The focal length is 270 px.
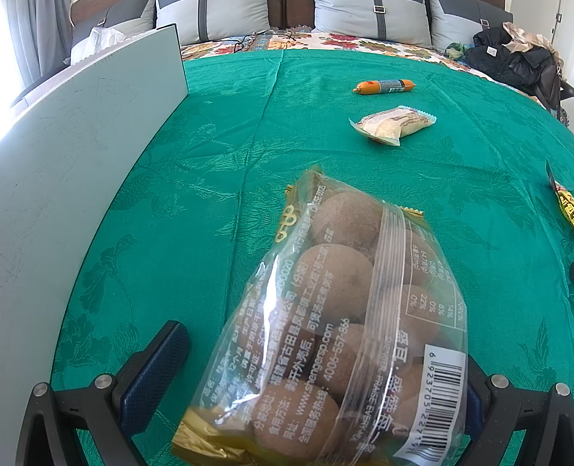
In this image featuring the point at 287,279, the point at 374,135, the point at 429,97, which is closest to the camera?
the point at 287,279

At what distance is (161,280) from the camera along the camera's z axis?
0.129 meters

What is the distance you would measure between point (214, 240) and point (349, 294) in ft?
0.313

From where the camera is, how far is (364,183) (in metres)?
0.169

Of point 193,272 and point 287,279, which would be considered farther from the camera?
point 193,272

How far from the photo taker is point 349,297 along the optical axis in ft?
0.222

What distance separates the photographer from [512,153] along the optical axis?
20.6 cm

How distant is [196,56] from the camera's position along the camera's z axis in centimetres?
72.8

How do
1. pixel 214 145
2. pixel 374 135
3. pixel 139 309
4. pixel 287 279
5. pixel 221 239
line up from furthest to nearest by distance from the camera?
pixel 214 145 → pixel 374 135 → pixel 221 239 → pixel 139 309 → pixel 287 279

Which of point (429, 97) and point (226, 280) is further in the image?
point (429, 97)

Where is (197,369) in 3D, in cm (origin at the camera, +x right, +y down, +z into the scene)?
(-4.0, 5.9, 10.1)

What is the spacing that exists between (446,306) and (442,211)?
10.7cm

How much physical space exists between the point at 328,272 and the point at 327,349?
2.2 centimetres

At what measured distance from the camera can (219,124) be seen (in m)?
0.229

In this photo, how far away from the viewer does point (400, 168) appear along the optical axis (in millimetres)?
180

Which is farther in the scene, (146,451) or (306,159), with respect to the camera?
(306,159)

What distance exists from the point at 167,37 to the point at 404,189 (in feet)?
0.942

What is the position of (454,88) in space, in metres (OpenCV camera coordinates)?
(0.263, -0.239, 0.320)

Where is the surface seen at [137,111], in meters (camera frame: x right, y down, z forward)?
(-0.134, -0.109, 0.193)

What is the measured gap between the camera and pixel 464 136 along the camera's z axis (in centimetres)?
21.8

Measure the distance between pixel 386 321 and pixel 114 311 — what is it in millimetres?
133

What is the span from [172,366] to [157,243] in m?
0.078

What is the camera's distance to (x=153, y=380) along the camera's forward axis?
75mm
